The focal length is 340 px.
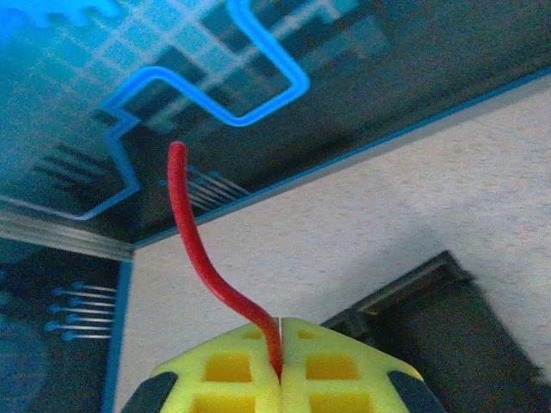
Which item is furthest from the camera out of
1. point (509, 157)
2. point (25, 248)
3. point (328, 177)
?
point (25, 248)

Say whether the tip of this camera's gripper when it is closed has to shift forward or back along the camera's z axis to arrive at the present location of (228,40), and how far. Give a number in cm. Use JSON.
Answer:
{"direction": "forward", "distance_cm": 26.4}

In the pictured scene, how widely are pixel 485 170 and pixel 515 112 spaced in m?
0.079

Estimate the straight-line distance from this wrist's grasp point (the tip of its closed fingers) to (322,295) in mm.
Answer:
404

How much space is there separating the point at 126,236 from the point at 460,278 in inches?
29.65

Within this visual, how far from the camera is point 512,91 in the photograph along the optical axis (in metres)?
0.414

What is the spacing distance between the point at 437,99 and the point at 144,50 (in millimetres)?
369

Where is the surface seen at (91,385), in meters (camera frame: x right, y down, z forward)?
(-0.407, 0.385, 0.733)

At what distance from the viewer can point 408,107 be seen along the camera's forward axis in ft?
1.502

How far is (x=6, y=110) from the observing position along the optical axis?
433 millimetres

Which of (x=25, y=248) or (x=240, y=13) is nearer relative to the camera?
(x=240, y=13)

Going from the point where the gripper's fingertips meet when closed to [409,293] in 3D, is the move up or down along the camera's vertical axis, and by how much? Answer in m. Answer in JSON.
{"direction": "down", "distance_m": 0.058}

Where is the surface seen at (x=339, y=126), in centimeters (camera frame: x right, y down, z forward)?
(9.1, -12.1, 49.0)

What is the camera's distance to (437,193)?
427mm

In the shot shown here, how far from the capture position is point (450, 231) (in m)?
0.403

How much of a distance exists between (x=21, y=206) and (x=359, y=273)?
26.15 inches

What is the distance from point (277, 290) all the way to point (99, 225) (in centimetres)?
47.8

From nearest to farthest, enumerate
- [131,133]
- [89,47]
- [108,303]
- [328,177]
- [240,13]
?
1. [240,13]
2. [89,47]
3. [131,133]
4. [328,177]
5. [108,303]

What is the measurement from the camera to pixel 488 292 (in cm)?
36.0

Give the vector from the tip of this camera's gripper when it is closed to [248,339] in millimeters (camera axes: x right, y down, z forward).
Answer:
(-8, -5, -16)

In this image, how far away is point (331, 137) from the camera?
1.679 feet

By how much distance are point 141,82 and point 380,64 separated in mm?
283

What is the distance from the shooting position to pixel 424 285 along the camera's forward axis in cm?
36.1

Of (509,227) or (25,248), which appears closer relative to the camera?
(509,227)

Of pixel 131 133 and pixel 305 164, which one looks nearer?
pixel 131 133

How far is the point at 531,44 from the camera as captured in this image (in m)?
0.375

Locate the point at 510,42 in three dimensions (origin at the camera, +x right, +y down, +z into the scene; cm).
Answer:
(26.0, -18.7, 37.1)
